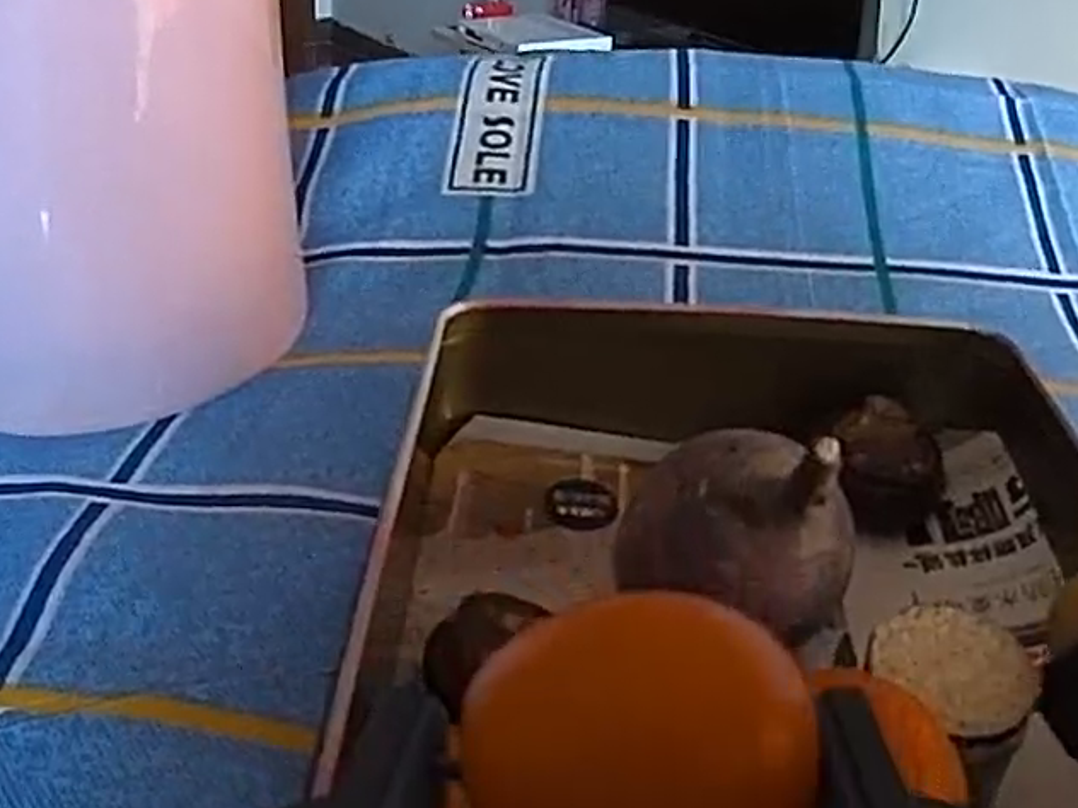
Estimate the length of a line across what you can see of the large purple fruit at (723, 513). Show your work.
Actual span ≈ 4.6 cm
Edges: (641, 478), (851, 568)
Span in the image = √((851 - 641)² + (568 - 478)²) = 228 px
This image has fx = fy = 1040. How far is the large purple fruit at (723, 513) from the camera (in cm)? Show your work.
Depth = focal length · actual span / span in the image = 1040 · 4.6 / 228 = 21.0 cm
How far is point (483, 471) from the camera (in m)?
0.267
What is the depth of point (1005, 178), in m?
0.427
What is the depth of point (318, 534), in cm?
24.8
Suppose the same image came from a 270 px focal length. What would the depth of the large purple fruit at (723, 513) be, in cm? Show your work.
Depth = focal length · actual span / span in the image = 270 · 4.6 / 228 = 5.4 cm
